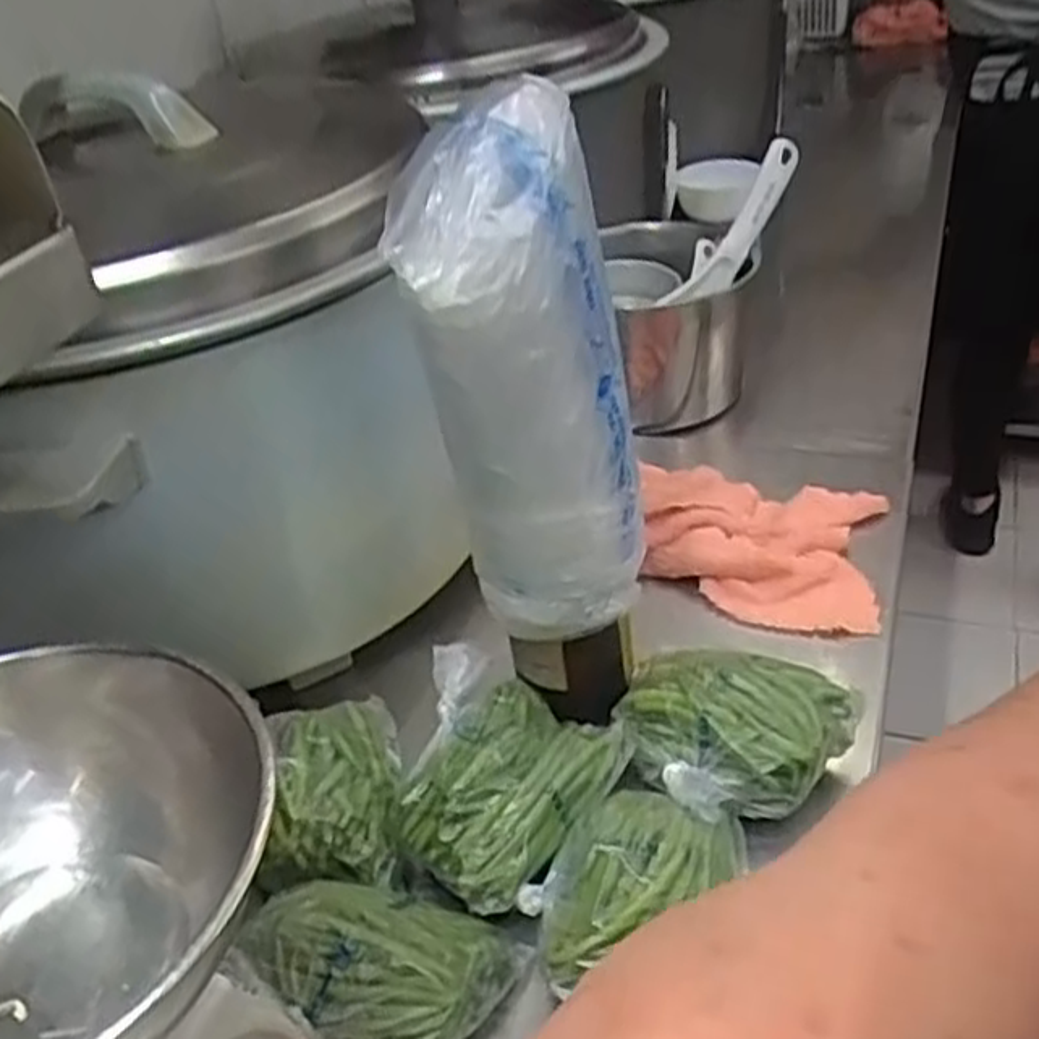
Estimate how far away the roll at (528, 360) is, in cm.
47.6
